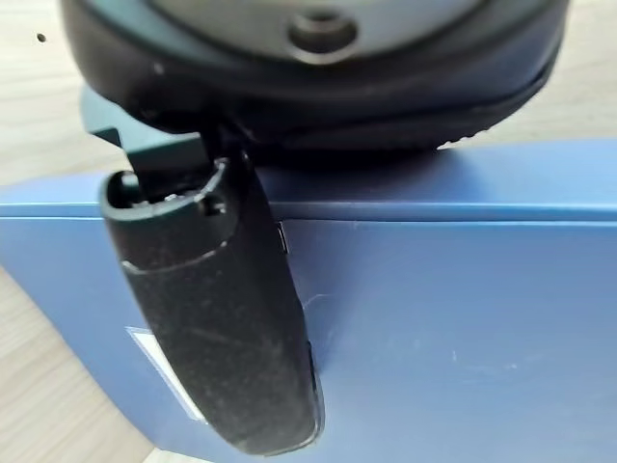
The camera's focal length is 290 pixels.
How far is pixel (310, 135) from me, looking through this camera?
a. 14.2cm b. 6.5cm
b

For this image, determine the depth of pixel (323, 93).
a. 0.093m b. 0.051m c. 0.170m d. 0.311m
b

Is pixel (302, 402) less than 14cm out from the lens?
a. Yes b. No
a

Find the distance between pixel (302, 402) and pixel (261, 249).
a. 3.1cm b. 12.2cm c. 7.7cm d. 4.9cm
d

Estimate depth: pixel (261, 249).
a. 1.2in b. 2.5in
b

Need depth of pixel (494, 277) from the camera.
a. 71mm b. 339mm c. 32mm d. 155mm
a

